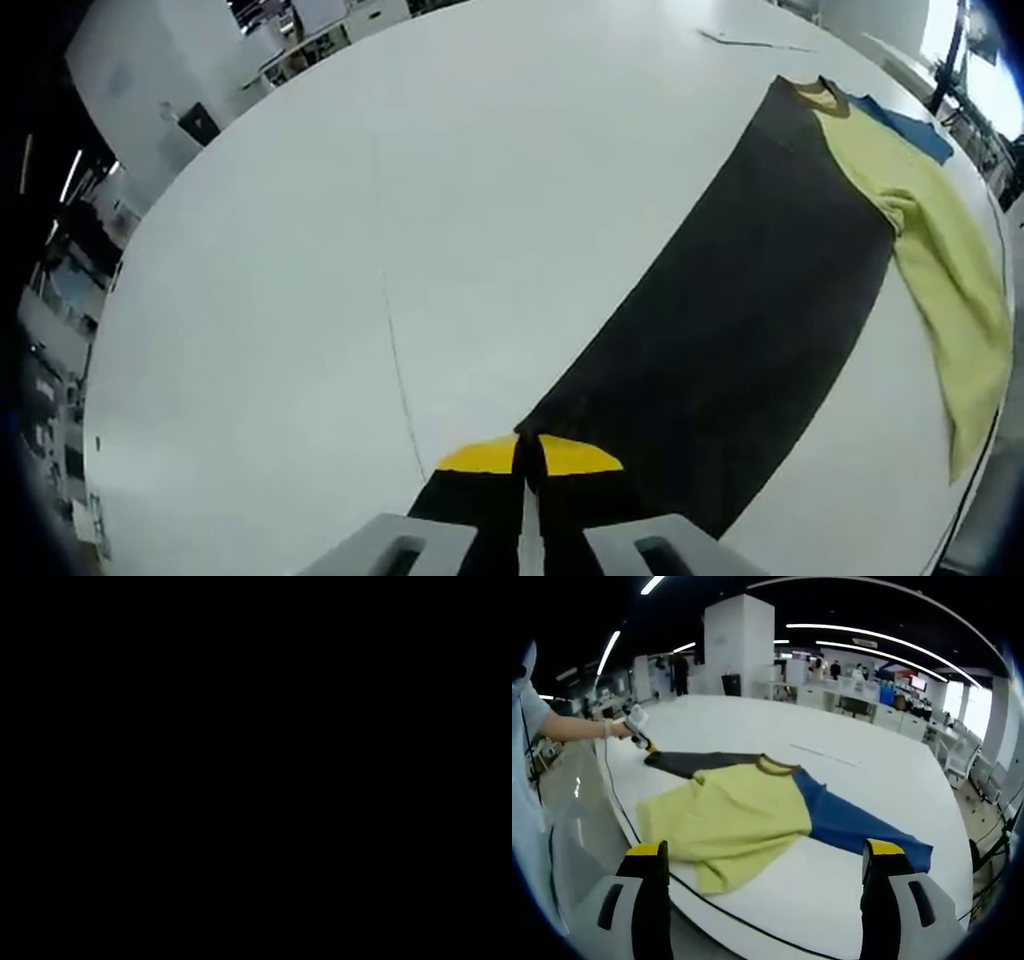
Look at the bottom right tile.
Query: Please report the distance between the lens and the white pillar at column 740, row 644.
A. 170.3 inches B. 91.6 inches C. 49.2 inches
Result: B
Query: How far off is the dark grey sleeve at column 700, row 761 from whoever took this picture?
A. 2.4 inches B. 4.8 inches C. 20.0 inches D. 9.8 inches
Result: C
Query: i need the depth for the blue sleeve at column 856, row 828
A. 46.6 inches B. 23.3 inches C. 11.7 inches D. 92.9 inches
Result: C
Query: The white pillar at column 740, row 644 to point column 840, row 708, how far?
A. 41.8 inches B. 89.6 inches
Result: B
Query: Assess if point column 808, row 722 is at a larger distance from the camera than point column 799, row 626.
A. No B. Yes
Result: A
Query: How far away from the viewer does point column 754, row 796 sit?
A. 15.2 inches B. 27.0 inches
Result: A
